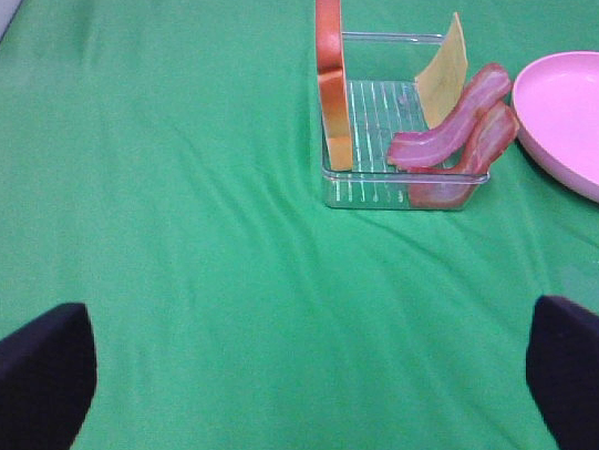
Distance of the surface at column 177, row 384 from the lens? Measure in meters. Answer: 0.368 m
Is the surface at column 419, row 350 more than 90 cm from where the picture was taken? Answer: Nope
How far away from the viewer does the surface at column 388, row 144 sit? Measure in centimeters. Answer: 51.1 cm
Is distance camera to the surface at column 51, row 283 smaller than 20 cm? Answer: Nope
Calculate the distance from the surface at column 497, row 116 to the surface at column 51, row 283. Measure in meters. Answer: 0.360 m
